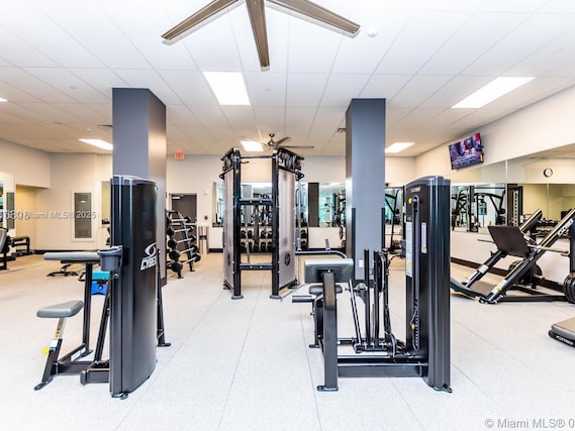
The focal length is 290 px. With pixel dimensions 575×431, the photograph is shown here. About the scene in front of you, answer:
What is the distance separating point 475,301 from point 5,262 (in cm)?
999

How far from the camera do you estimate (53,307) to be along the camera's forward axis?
2.34 meters

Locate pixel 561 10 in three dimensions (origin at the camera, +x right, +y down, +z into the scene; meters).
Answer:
(2.82, -2.11, 2.93)

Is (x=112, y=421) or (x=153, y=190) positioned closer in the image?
(x=112, y=421)

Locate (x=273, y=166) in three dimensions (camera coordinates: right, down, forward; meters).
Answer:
(-0.23, -0.81, 4.73)

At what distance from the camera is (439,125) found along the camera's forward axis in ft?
22.1

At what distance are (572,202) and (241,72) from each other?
19.4ft

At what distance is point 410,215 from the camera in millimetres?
2482

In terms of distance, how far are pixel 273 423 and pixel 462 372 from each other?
1.67 metres

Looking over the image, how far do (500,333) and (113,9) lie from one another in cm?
548

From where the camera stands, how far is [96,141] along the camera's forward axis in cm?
833

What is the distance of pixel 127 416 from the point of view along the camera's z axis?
194 cm

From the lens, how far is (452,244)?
7986mm

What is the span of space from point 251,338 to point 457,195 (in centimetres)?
689

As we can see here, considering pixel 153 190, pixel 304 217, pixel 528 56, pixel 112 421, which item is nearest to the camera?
pixel 112 421

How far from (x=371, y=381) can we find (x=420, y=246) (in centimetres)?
116

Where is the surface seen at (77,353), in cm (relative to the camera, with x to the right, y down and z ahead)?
(-200, 132, 278)

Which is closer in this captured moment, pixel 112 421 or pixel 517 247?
pixel 112 421

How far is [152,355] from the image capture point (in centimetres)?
243

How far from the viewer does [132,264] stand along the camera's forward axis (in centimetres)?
214

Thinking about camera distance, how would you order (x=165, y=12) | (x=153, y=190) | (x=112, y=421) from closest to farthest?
(x=112, y=421), (x=153, y=190), (x=165, y=12)

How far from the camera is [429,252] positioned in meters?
2.20

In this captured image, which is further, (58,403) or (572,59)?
(572,59)
